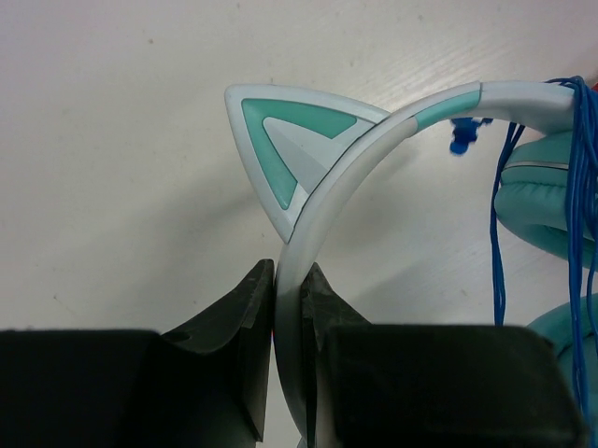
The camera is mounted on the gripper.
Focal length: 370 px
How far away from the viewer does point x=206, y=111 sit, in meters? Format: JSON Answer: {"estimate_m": 0.306}
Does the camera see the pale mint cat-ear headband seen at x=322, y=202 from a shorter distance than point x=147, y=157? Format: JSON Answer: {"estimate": true}
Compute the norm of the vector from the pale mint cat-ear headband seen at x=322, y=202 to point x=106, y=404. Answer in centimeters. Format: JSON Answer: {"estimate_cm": 9.0}
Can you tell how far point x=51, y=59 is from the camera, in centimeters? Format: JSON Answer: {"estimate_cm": 29.6}
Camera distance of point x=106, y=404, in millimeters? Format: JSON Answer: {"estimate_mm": 32}
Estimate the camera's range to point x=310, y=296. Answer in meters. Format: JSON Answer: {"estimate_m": 0.104}
